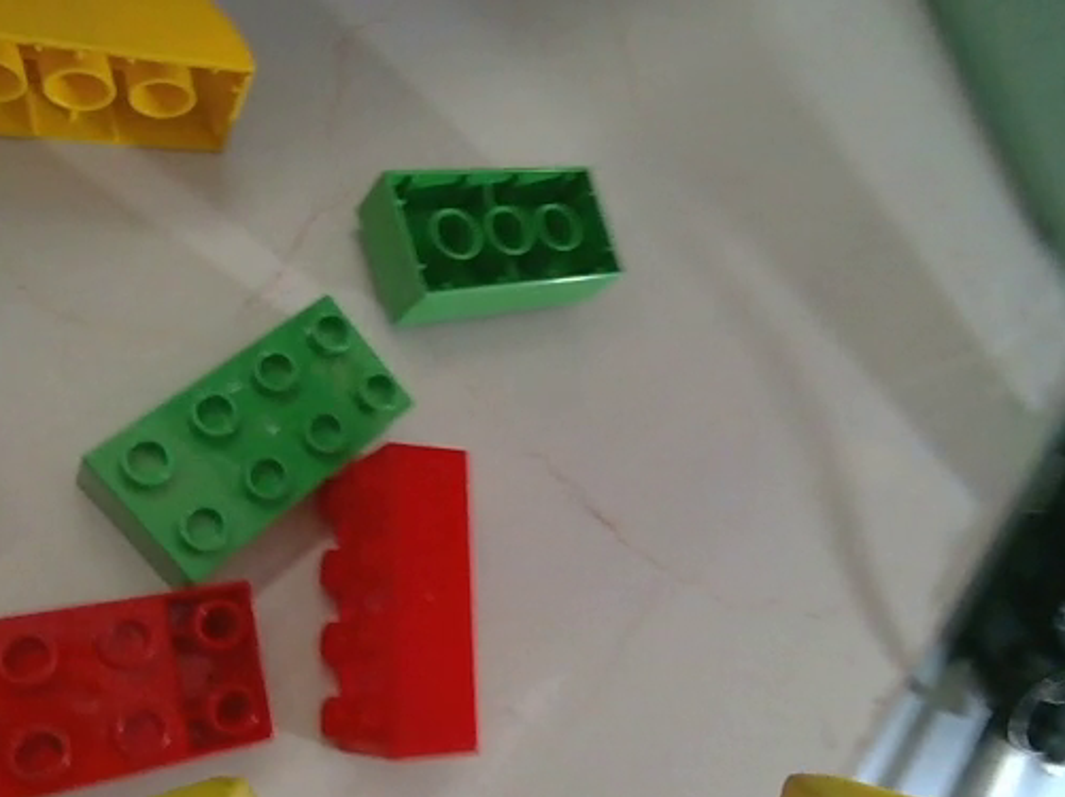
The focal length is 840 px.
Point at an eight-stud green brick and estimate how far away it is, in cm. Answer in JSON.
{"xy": [245, 436], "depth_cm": 16.8}
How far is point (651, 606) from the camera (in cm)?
23.6
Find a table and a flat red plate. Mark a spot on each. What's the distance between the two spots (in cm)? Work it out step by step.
Table: at (717, 489), depth ≈ 25.9 cm
Flat red plate: at (58, 702), depth ≈ 14.2 cm
Gap across the image ≈ 14.7 cm
Depth gap = 25.9 − 14.2 = 11.7 cm
Distance = √(gap across the image² + depth gap²) = √(14.7² + 11.7²) = 18.8 cm
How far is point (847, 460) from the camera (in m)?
0.29
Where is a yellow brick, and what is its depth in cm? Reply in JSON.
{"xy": [69, 75], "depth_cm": 16.6}
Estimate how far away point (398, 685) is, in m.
0.16
